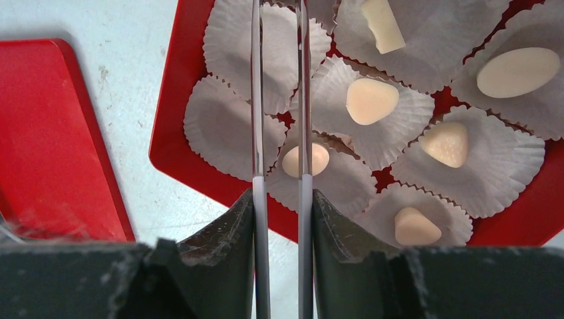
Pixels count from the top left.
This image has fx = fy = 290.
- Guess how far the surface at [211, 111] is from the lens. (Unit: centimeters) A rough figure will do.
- The depth is 23 cm.
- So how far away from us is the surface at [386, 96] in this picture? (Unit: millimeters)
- Looks like 192 mm.
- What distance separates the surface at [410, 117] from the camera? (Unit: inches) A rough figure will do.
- Looks like 8 in.
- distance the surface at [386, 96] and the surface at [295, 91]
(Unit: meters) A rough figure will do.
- 0.06 m
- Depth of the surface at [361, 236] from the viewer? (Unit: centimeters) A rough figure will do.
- It's 8 cm away.
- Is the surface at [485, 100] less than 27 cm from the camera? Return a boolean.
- True
